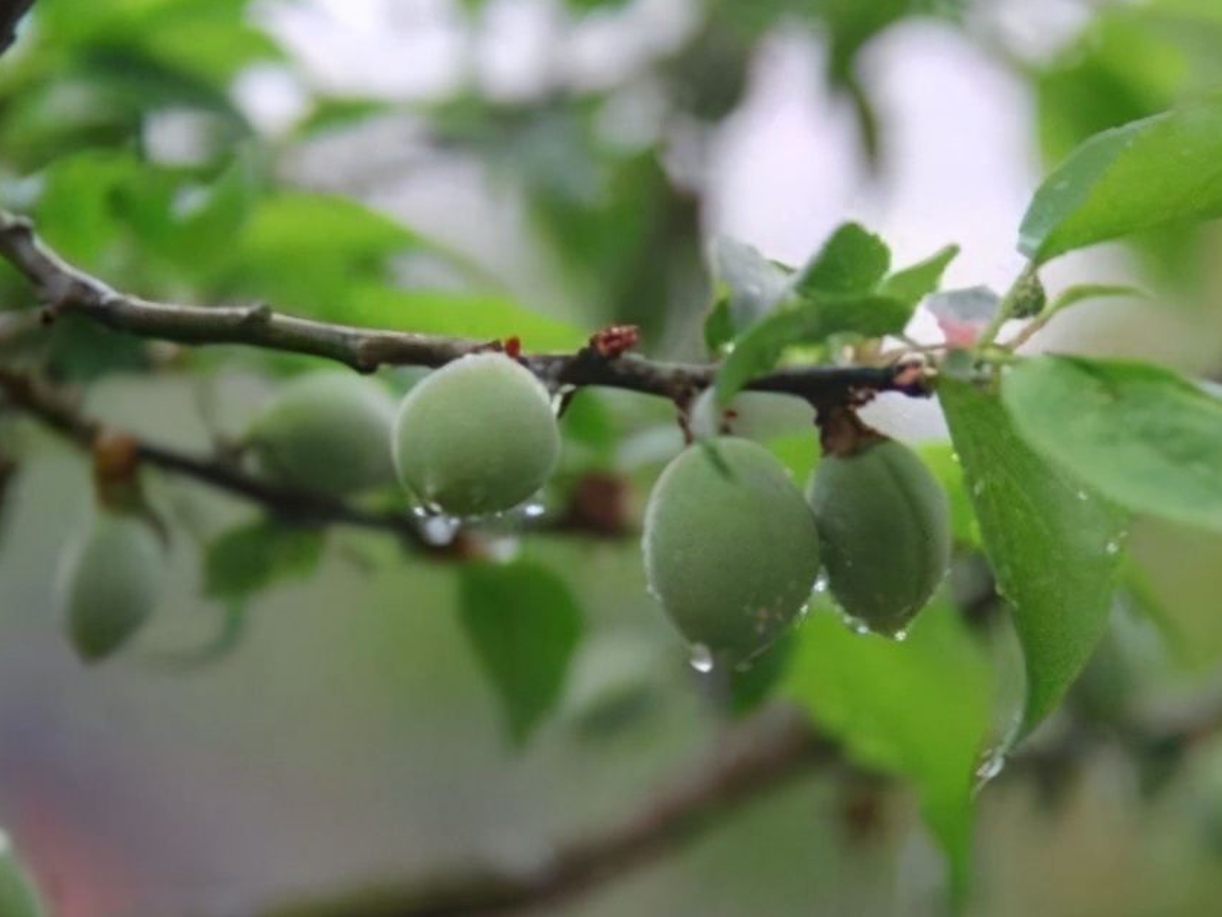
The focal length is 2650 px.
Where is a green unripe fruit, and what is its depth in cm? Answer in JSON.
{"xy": [729, 548], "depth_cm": 29.9}
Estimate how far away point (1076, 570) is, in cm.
29.6
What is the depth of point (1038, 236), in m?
0.303
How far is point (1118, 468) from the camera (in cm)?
27.7
